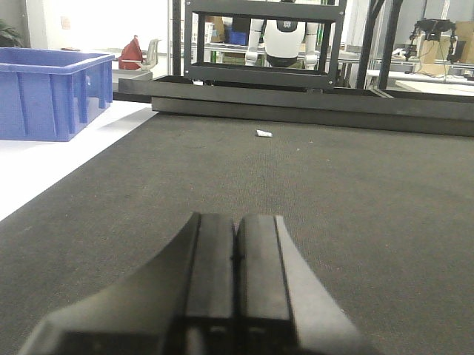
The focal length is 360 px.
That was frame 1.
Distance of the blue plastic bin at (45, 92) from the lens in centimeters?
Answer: 76.0
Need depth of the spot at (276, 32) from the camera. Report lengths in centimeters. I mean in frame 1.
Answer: 247.3
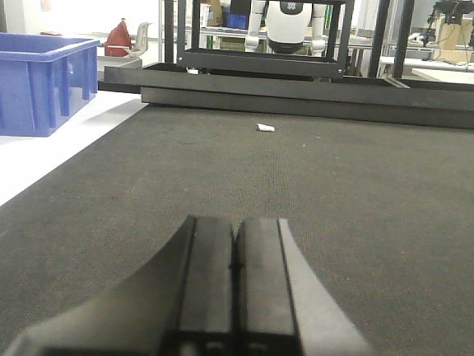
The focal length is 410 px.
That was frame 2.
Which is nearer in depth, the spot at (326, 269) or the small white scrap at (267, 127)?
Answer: spot at (326, 269)
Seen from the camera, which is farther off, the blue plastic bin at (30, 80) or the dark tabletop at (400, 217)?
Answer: blue plastic bin
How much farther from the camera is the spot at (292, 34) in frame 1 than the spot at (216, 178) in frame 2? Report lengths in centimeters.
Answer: 190.7
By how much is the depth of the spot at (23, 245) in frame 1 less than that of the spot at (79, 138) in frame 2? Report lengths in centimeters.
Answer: 44.0
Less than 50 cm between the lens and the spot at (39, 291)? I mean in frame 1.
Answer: Yes
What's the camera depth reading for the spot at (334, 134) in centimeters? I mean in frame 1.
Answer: 85.9
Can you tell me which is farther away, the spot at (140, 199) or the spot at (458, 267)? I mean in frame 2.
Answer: spot at (140, 199)
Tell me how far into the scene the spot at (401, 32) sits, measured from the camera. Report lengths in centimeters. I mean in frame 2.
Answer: 182.9
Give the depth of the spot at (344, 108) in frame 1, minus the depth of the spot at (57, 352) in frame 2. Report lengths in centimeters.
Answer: 85.4
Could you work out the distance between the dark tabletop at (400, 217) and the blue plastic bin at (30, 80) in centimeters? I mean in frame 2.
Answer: 66.9
